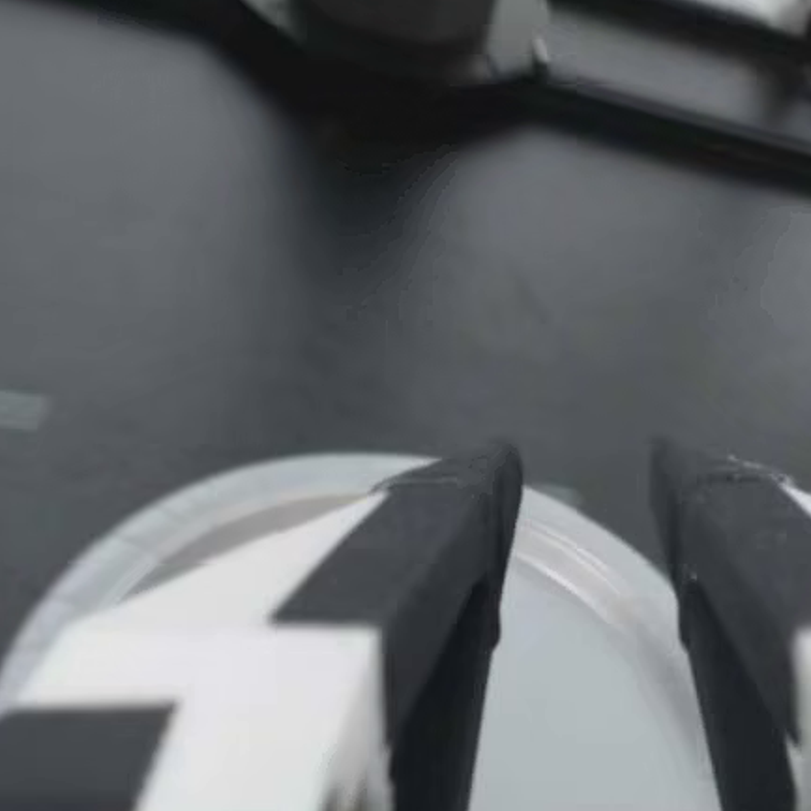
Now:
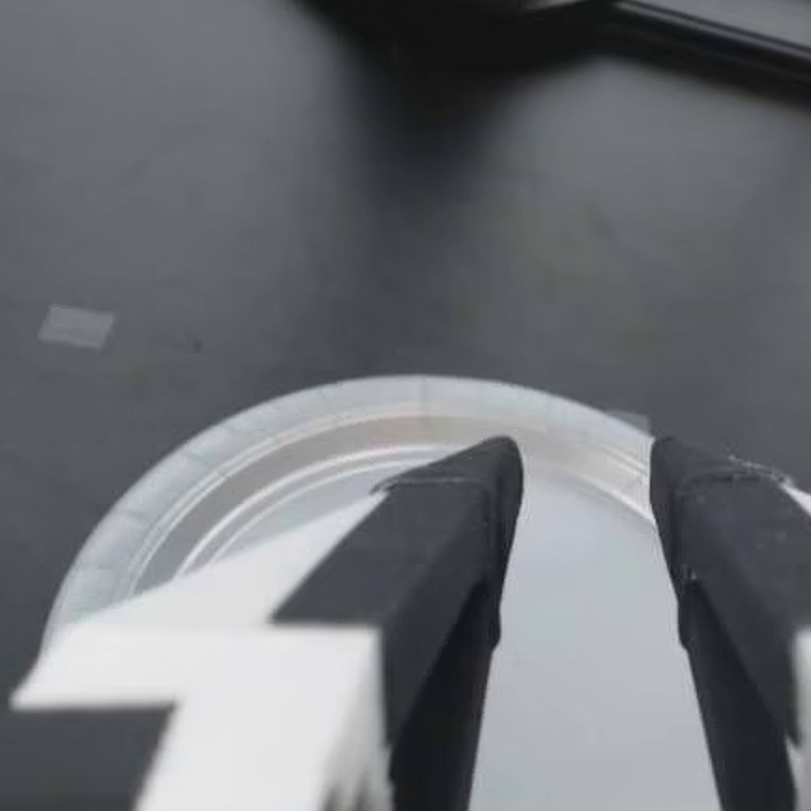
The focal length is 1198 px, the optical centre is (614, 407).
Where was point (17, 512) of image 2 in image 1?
out of view
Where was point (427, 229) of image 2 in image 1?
[359, 305]
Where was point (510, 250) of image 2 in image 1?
[439, 324]
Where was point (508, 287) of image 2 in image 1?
[437, 362]
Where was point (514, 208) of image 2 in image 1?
[443, 283]
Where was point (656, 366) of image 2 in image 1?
[581, 438]
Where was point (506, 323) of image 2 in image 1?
[436, 398]
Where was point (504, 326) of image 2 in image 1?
[434, 401]
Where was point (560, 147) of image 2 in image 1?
[489, 220]
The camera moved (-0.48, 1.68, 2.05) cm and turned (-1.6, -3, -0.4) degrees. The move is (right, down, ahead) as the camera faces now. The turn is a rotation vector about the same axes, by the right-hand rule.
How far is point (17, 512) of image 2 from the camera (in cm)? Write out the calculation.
Match in image 1: out of view, so can't triangulate
Estimated depth ≈ 38.4 cm
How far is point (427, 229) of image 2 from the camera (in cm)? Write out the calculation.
Match in image 1: (359, 305)
Lens distortion: small
Without the rotation = (359, 305) rotated by (1.6, 3, 0.4) degrees = (424, 271)
Shift in y = 271 − 229 = 42 px
Pixels from centre = 271 − 407 = -136 px
Depth = (focal length × move down − pixels from centre × move ahead) / shift = (1198 × 1.68 − (-136) × 2.05) / 42 = (2012.64 − (-278.8)) / 42 = 2291.44 / 42 = 54.6 cm
